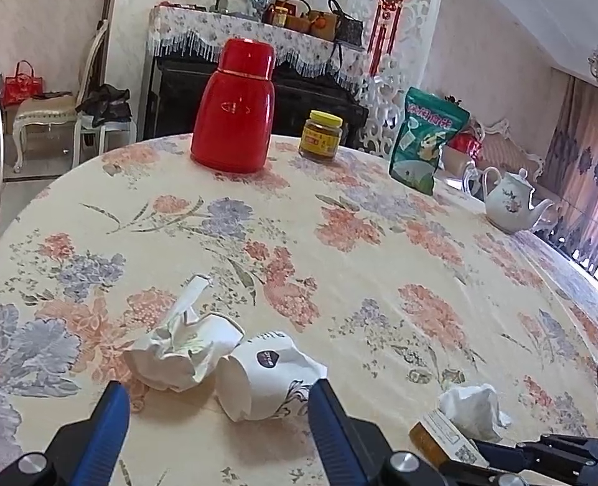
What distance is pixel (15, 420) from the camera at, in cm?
16.6 centimeters
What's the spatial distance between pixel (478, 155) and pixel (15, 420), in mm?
4495 millimeters
